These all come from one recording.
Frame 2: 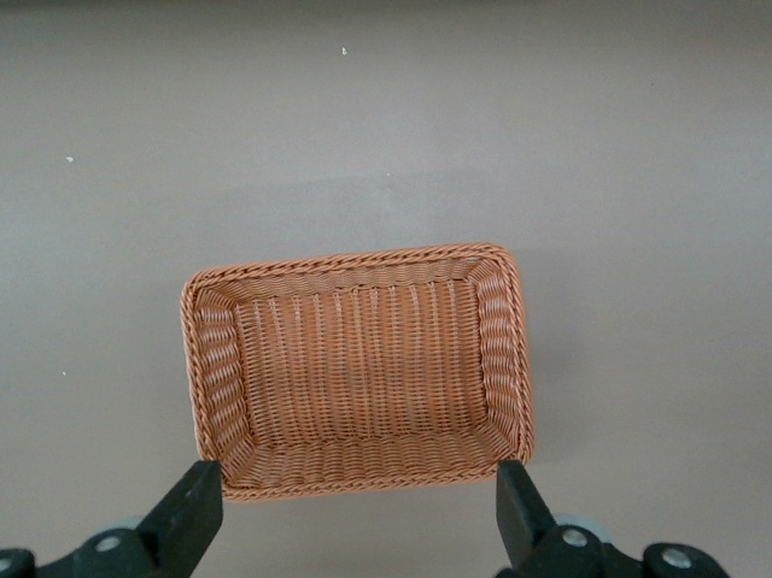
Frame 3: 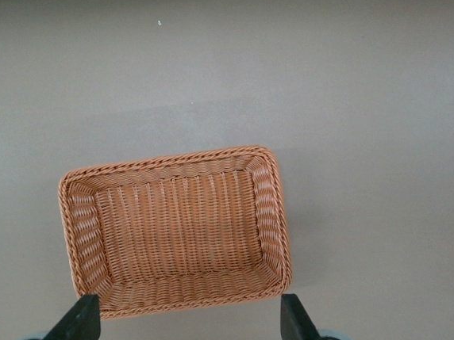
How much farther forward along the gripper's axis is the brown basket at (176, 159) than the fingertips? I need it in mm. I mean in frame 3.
Close to 313 mm.

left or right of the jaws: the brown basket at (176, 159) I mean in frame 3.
That's left.

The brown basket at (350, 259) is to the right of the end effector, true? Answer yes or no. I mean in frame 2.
no

